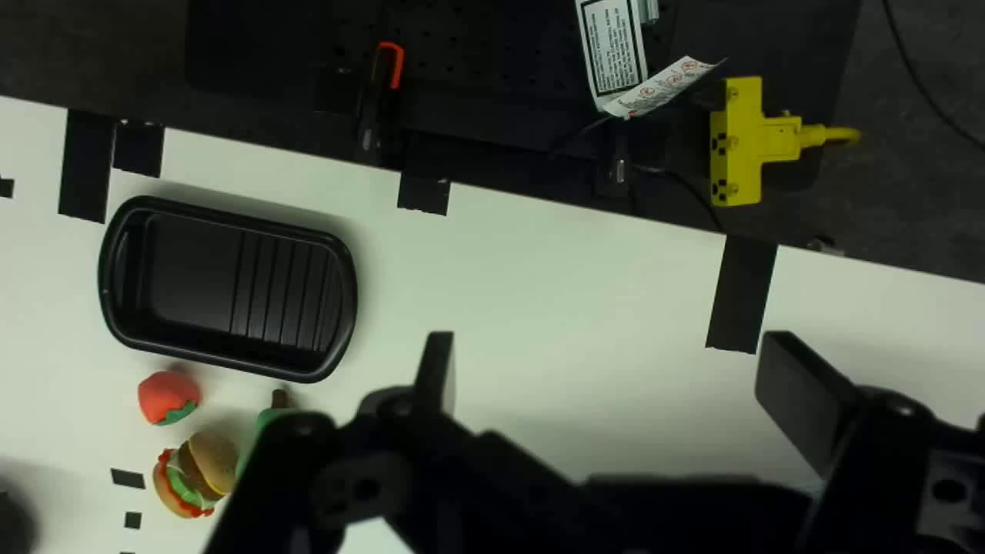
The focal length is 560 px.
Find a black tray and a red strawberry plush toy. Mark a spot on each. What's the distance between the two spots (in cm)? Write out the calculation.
Black tray: at (230, 285), depth ≈ 57.7 cm
Red strawberry plush toy: at (168, 398), depth ≈ 55.4 cm
Difference across the image ≈ 12.1 cm
Depth difference = 57.7 − 55.4 = 2.3 cm
Straight-line distance = √(difference across the image² + depth difference²) = √(12.1² + 2.3²) = 12.3 cm
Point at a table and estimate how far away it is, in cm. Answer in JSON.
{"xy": [609, 368], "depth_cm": 57.3}
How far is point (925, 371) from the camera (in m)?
0.558
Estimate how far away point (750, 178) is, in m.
0.521
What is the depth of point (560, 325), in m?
0.568
